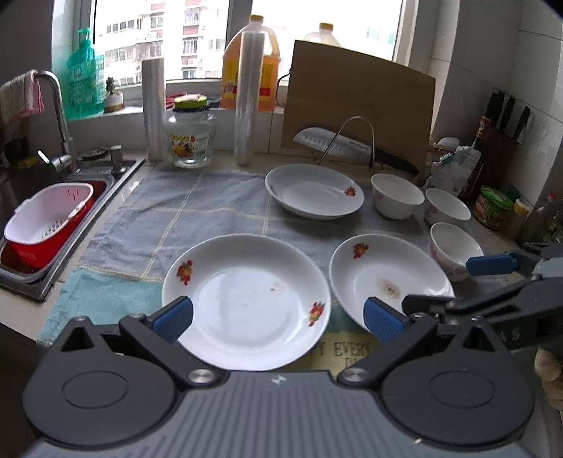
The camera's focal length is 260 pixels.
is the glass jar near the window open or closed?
It's closed with a lid.
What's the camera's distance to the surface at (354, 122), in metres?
0.512 m
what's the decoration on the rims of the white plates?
They have small red floral motifs with a bit of green.
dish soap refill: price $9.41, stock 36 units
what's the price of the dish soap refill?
The dish soap refill costs $9.41.
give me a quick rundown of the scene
It's a kitchen counter by a window, with white plates and cups laid out on a grey and teal cloth. A sink with a red and white basin is on the left, and bottles, a jar and a large brown board stand along the back. Black robot gripper parts show at the bottom and right.
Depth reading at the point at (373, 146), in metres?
0.514 m
